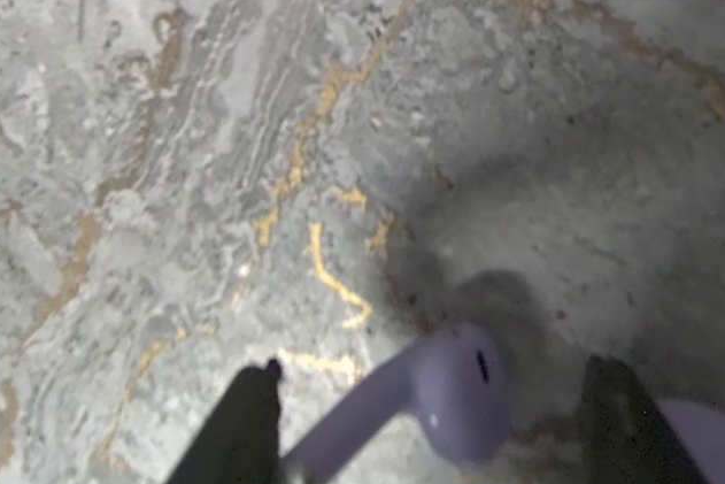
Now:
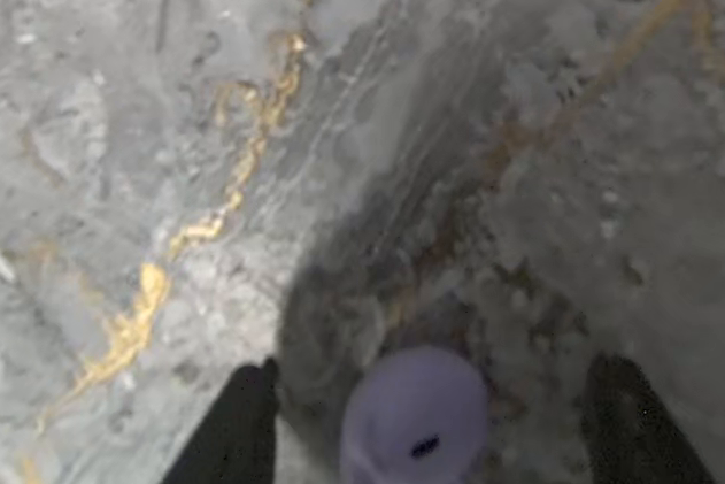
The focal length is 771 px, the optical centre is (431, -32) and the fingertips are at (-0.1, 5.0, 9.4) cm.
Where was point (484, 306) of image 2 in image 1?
[330, 221]
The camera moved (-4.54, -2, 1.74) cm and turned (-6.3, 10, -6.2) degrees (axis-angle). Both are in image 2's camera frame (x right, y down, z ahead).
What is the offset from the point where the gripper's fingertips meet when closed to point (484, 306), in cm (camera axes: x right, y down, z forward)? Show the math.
Same point in image 1: (330, 221)
Lens distortion: small
With the camera's turn undone = (330, 221) rotated by (6.3, -10, 6.2) degrees = (171, 119)
Shift in x = 171 - 484 = -313 px
Pixels from centre = 171 - 431 = -260 px
Depth = (focal length · move right - pixels from centre · move ahead) / shift = (771 · (-4.54) - (-260) · 1.74) / (-313) = (-3500.34 - (-452.4)) / (-313) = -3047.94 / (-313) = 9.7 cm
Right of the camera ≈ 0.7 cm
Down from the camera ≈ 4.0 cm
From the fingertips = (right, down, depth) - fingertips = (0.7, 4.0, 9.7) - (-0.1, 5.0, 9.4) = (0.8, -1.0, 0.3) cm
If I closed now, would that point be between the fingertips? maybe
